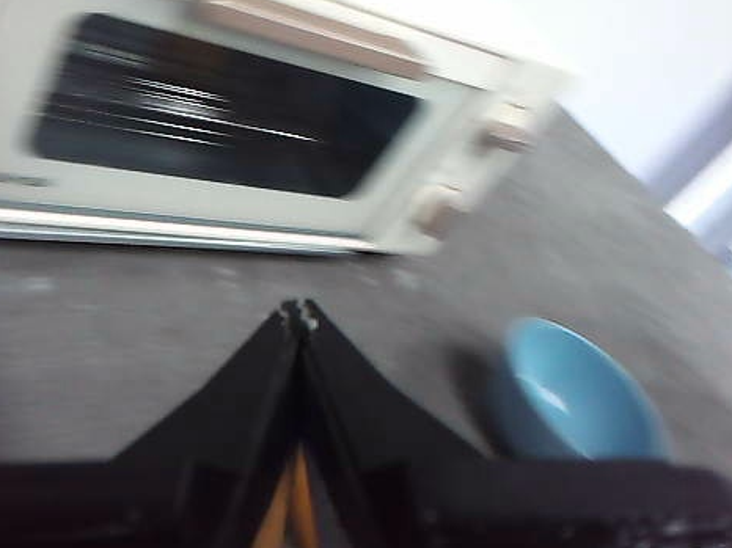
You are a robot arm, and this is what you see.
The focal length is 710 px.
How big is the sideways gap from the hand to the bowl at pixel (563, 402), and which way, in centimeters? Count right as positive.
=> 18.8
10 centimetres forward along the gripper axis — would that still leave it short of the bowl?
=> yes
